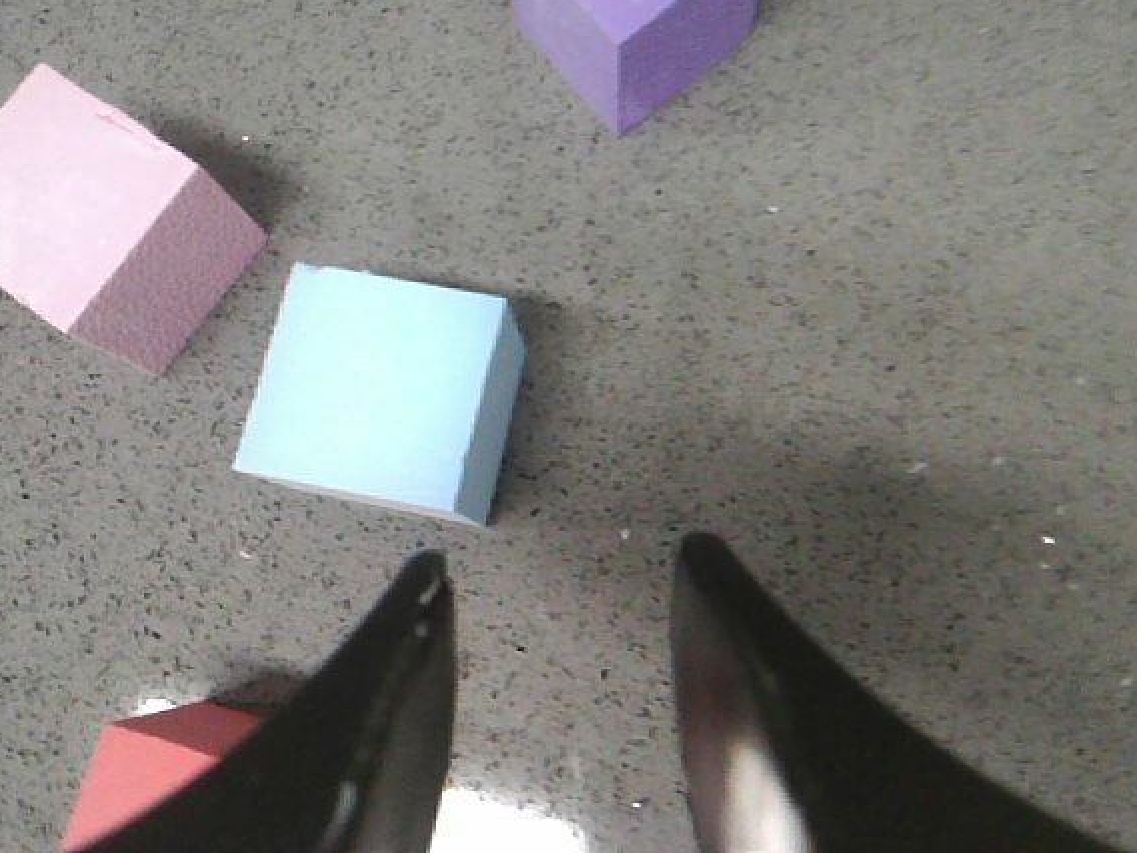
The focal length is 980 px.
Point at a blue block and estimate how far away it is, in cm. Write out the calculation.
Pixel: (383, 407)
Opposite edges: (361, 498), (406, 281)
Span in pixels = √((406 - 361)² + (498 - 281)²) = 222 px
Real span ≈ 6.0 cm
Depth = focal length × real span / span in pixels = 980 × 6.0 / 222 = 26.5 cm
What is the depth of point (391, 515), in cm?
31.5
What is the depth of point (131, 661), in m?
0.31
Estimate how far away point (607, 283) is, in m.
0.33
